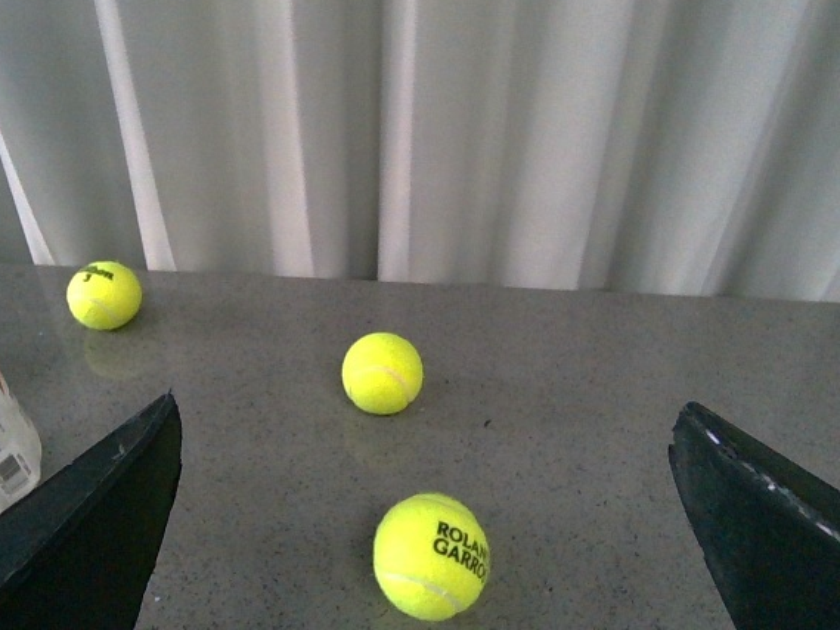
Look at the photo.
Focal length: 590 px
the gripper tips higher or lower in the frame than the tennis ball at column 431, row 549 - Higher.
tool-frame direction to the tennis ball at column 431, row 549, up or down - Down.
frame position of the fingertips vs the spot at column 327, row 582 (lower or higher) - Higher.
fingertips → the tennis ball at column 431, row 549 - 254 mm.
